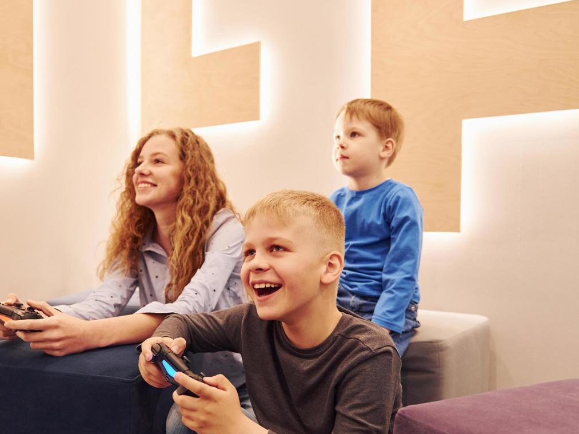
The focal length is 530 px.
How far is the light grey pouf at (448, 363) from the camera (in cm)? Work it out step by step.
Edges: (426, 309), (426, 402)
True span ~ 28.7 cm
Span in the image = 402 - 309 = 93 px
Depth = focal length * true span / span in the image = 530 * 28.7 / 93 = 163.6 cm
